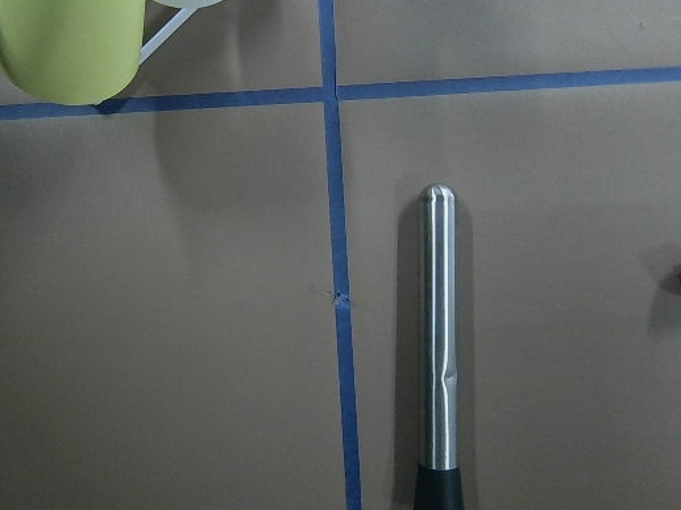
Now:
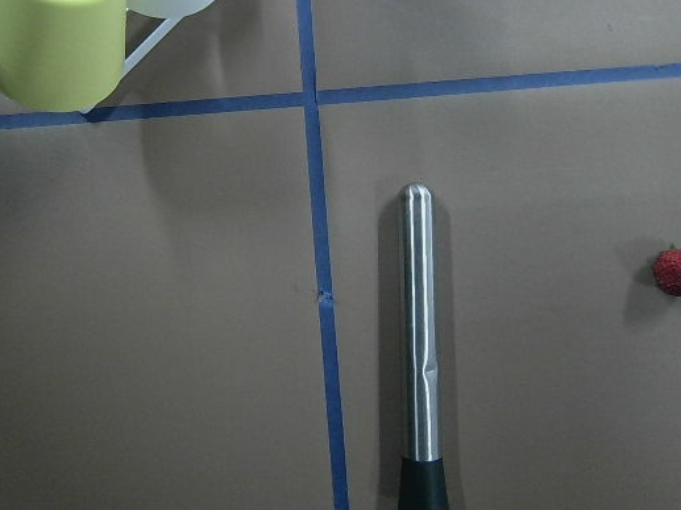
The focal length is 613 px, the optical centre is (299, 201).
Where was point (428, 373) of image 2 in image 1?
[447, 380]
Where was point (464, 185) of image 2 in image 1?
[487, 186]
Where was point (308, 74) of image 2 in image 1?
[329, 68]
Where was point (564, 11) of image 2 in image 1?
[595, 8]
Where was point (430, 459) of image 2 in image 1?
[446, 468]
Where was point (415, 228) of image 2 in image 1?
[437, 231]
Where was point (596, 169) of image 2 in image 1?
[623, 173]
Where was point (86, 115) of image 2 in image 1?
[98, 106]
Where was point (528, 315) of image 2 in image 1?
[550, 322]
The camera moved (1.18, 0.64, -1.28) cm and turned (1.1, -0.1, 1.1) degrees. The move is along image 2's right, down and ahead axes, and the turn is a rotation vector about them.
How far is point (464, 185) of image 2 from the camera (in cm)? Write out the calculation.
Match in image 1: (487, 186)
Lens distortion: small
With the camera's turn undone = (487, 186) rotated by (-1.1, 0.1, -1.1) degrees = (488, 194)
Parallax in x = 488 - 464 = 24 px
Pixels from centre = 488 - 299 = 189 px
Depth = (focal length * move right - pixels from centre * move ahead) / parallax = (613 * 1.18 - 189 * (-1.28)) / 24 = (723.34 - (-241.92)) / 24 = 965.26 / 24 = 40.2 cm
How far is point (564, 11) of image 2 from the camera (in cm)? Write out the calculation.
Match in image 1: (595, 8)
Lens distortion: small
With the camera's turn undone = (595, 8) rotated by (-1.1, 0.1, -1.1) degrees = (591, 15)
Parallax in x = 591 - 564 = 27 px
Pixels from centre = 591 - 299 = 292 px
Depth = (focal length * move right - pixels from centre * move ahead) / parallax = (613 * 1.18 - 292 * (-1.28)) / 27 = (723.34 - (-373.76)) / 27 = 1097.1 / 27 = 40.6 cm
